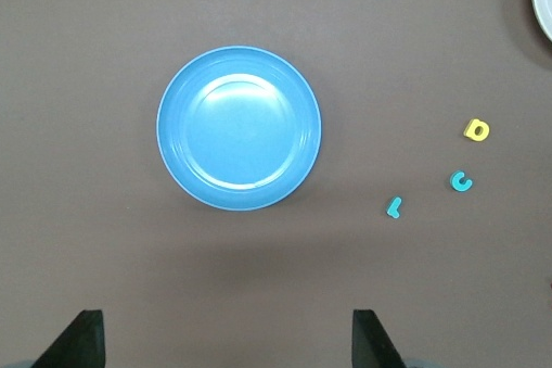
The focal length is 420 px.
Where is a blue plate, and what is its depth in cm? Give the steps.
Location: (239, 112)
Endpoints: (157, 128), (320, 128)
Size in pixels = 320 − 157 = 163 px
Actual size ≈ 19.6 cm
Distance = focal length × actual size ÷ size in pixels = 420 × 19.6 ÷ 163 = 50.5 cm
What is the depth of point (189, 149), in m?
0.526
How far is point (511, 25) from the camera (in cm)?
50.5
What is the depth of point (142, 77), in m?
0.524
